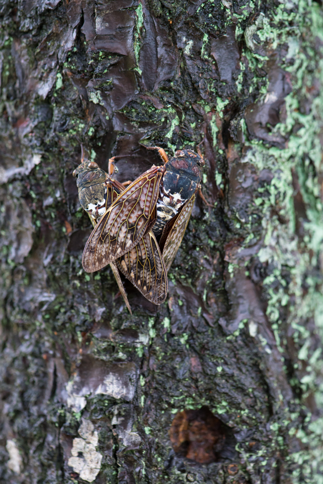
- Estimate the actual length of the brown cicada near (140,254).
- ~0.060m.
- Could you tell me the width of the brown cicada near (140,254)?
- ~0.023m.
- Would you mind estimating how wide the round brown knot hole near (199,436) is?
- ~0.023m.
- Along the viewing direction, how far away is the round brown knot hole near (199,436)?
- ~0.182m.
